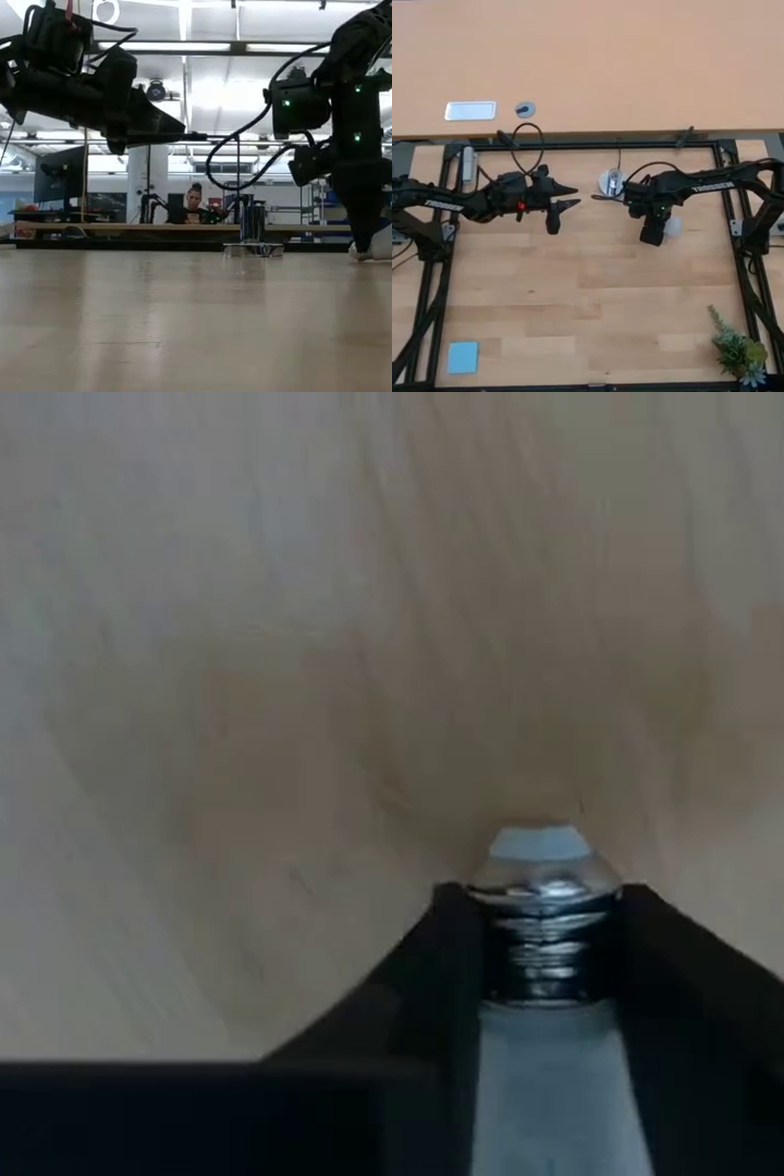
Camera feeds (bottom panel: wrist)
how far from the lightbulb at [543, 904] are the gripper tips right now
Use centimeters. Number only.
1.1
